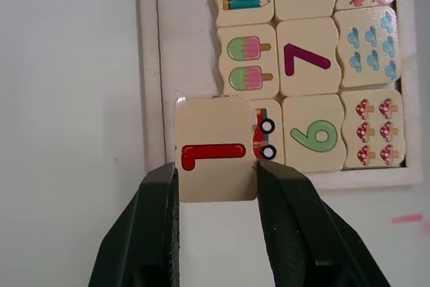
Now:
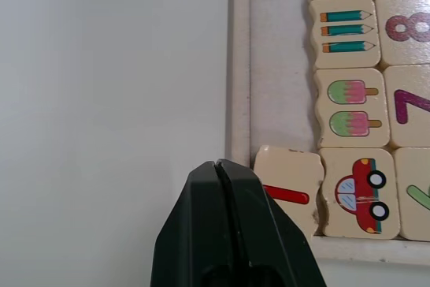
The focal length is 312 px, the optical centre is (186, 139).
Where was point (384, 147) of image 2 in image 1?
[274, 98]
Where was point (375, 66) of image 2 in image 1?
[269, 22]
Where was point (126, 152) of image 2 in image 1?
[49, 119]
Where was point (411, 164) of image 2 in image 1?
[295, 110]
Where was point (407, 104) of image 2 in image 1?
[294, 57]
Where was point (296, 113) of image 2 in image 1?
[200, 71]
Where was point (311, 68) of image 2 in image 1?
[214, 25]
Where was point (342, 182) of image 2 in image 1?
hidden
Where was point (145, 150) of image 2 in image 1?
[67, 116]
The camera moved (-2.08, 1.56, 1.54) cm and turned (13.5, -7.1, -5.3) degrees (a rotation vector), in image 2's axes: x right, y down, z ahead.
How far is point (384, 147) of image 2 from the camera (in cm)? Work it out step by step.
In image 1: (274, 98)
Lens distortion: small
With the camera's turn undone = (274, 98) rotated by (-13.5, 7.1, 5.3) degrees = (318, 182)
Parallax in x = 318 - 384 = -66 px
Pixels from centre = 318 - 186 = 132 px
Depth = (focal length × move right - pixels from centre × move ahead) / parallax = (312 × (-2.08) - 132 × 1.54) / (-66) = (-648.96 - 203.28) / (-66) = -852.24 / (-66) = 12.9 cm
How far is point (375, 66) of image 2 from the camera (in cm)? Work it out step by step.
In image 1: (269, 22)
Lens distortion: small
With the camera's turn undone = (269, 22) rotated by (-13.5, 7.1, 5.3) degrees = (313, 107)
Parallax in x = 313 - 375 = -62 px
Pixels from centre = 313 - 186 = 127 px
Depth = (focal length × move right - pixels from centre × move ahead) / parallax = (312 × (-2.08) - 127 × 1.54) / (-62) = (-648.96 - 195.58) / (-62) = -844.54 / (-62) = 13.6 cm
